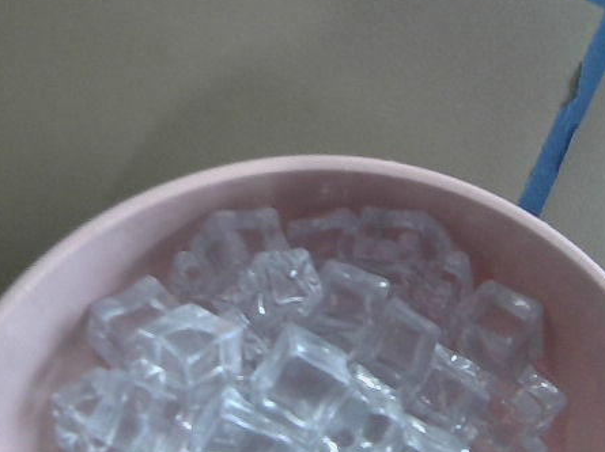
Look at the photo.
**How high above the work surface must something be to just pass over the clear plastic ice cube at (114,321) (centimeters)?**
Approx. 5.3cm.

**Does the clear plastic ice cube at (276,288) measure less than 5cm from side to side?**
Yes.

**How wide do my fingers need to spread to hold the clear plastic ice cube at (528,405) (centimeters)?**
Approx. 2.6cm.

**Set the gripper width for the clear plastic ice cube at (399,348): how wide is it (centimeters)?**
Approx. 2.3cm.

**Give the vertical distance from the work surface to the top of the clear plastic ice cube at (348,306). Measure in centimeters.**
Approx. 5.3cm.

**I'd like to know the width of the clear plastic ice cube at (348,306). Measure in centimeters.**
Approx. 1.9cm.

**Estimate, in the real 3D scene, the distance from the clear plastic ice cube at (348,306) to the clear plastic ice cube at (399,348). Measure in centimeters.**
Approx. 2.2cm.

